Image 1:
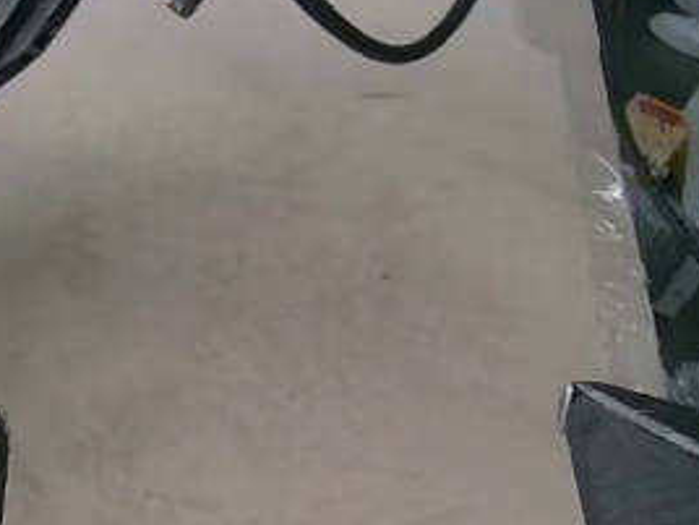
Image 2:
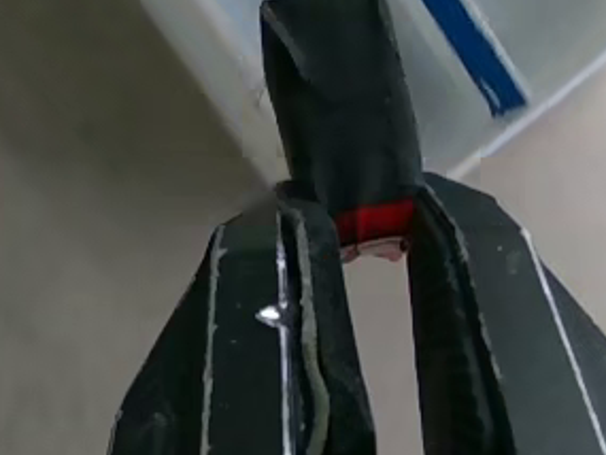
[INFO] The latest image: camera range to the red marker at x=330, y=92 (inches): 3.8
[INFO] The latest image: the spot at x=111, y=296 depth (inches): 5.0
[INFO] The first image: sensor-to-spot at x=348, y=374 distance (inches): 12.2
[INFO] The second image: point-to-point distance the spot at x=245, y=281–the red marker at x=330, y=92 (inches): 1.2
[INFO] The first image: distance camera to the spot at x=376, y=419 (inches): 11.8
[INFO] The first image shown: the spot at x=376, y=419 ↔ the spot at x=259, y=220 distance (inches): 3.6
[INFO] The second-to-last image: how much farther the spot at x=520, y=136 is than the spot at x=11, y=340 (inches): 6.4
